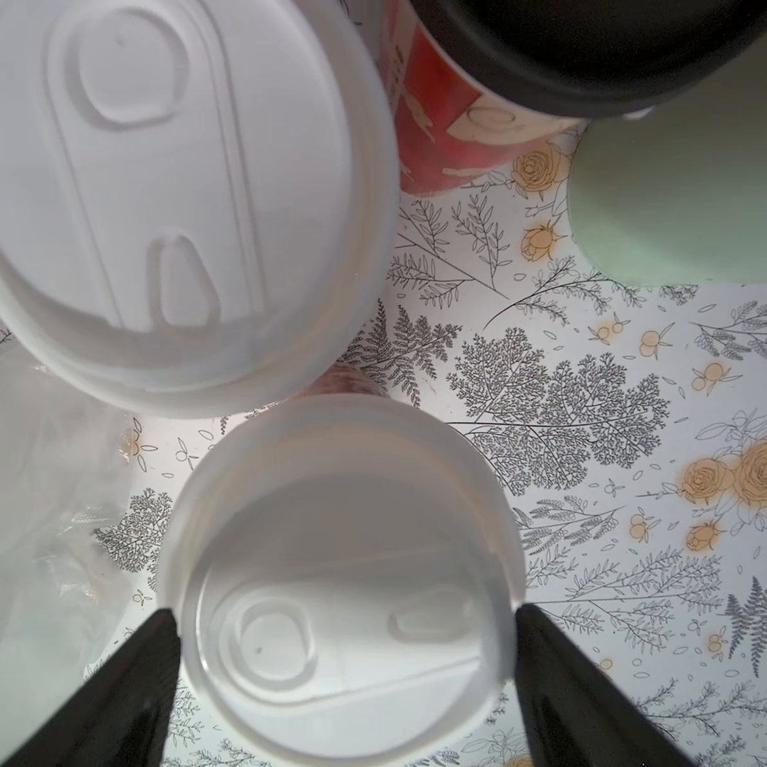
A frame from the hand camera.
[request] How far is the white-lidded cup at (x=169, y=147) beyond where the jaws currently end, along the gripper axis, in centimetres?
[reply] The white-lidded cup at (x=169, y=147) is 2.1 centimetres ahead.
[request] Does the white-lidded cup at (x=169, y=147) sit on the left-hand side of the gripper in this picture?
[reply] yes
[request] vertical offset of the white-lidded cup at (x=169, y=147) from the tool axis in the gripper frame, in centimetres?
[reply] Move the gripper 8.9 centimetres up.
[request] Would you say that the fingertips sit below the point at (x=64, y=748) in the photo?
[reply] No.
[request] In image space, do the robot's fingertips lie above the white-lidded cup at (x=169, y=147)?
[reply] No.
